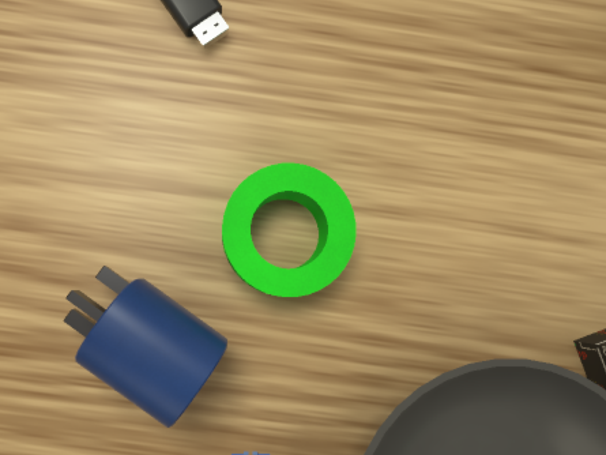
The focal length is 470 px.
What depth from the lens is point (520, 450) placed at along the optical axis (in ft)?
0.704

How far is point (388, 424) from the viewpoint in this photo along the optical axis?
7.09 inches

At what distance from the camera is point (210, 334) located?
0.551ft

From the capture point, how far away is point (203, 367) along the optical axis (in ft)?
0.514

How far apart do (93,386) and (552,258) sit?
215mm

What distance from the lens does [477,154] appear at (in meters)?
0.232

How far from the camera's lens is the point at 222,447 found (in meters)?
0.195

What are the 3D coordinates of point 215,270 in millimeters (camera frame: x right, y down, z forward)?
(-40, 19, 204)

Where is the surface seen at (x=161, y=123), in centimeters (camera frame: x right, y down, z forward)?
(-6.5, -4.7, 20.7)

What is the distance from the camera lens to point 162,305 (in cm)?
16.3

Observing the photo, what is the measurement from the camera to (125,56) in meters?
0.208

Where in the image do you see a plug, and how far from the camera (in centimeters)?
[146, 346], 15.3 centimeters
